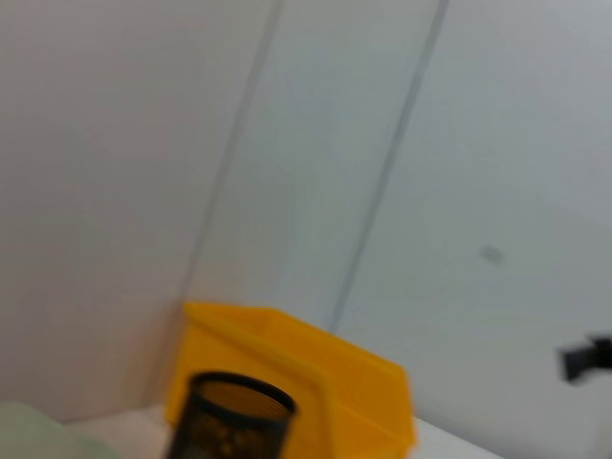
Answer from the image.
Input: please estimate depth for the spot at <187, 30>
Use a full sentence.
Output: In this image, the depth of the spot at <187, 30> is roughly 50 cm.
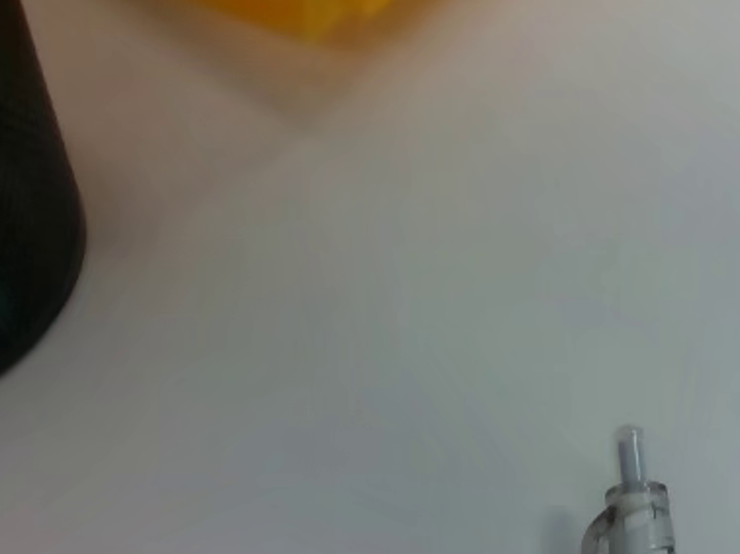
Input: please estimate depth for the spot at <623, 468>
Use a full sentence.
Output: In this image, the depth of the spot at <623, 468> is roughly 23 cm.
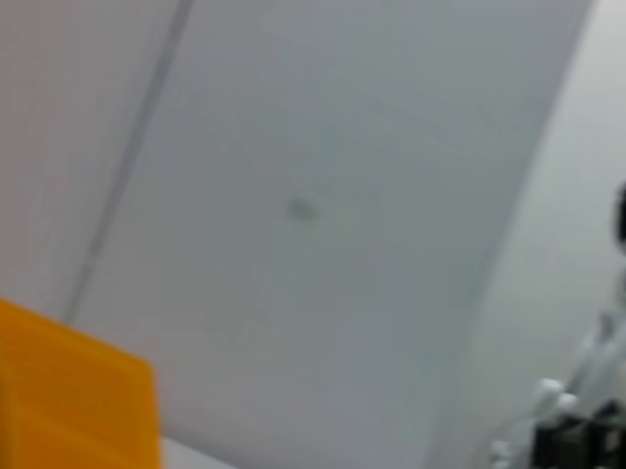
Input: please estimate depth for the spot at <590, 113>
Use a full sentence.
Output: In this image, the depth of the spot at <590, 113> is roughly 233 cm.
